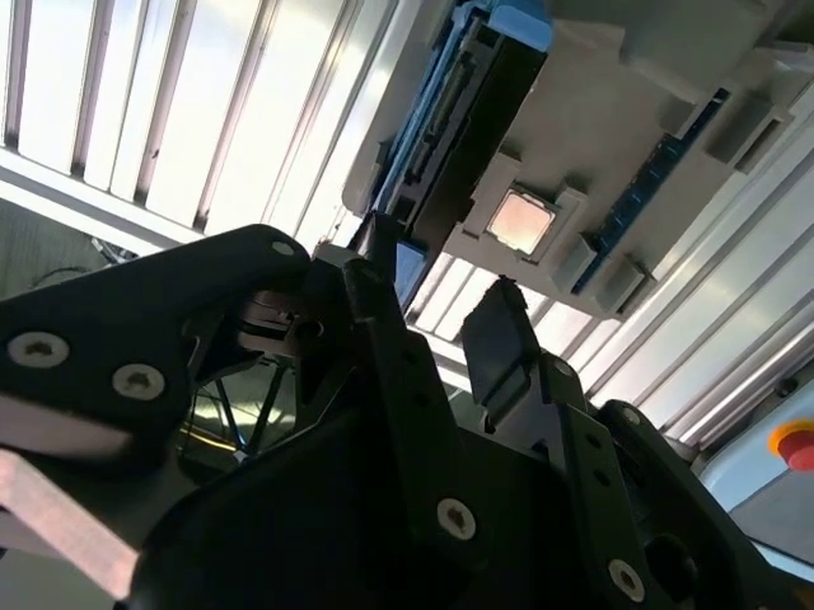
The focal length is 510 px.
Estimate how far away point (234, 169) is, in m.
0.318
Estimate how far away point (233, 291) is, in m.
0.090
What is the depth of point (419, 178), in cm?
15.8
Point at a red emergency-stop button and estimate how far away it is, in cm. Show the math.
Position in the image: (793, 439)
Edges: (791, 422), (791, 469)
Size in the image = 469 - 422 = 47 px
Physical size ~ 3.4 cm
Depth = focal length * physical size / size in the image = 510 * 3.4 / 47 = 36.9 cm
